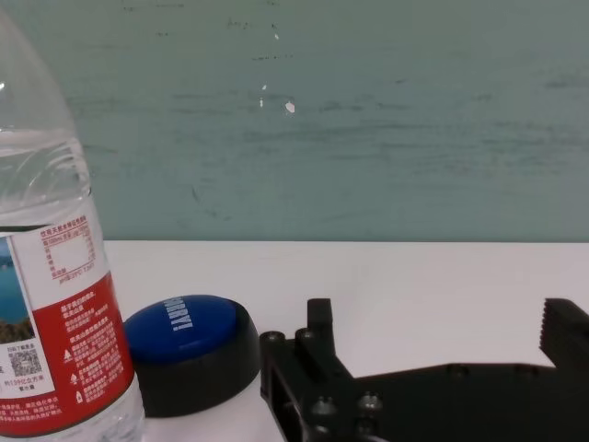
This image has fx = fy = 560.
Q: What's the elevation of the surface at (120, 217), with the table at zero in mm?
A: It's 23 millimetres up.
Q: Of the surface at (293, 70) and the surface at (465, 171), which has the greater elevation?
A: The surface at (293, 70) is higher.
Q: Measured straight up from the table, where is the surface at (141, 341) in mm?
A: It's 38 millimetres up.
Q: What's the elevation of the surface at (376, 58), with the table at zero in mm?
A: It's 157 millimetres up.
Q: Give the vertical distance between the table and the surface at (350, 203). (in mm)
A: It's 35 millimetres up.
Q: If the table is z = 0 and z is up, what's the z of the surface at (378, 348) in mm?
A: Its height is 0 millimetres.
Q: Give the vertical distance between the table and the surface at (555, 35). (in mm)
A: Its height is 162 millimetres.
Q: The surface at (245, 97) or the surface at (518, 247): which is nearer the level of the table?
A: The surface at (518, 247) is lower.
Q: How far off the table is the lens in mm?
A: It's 184 millimetres up.
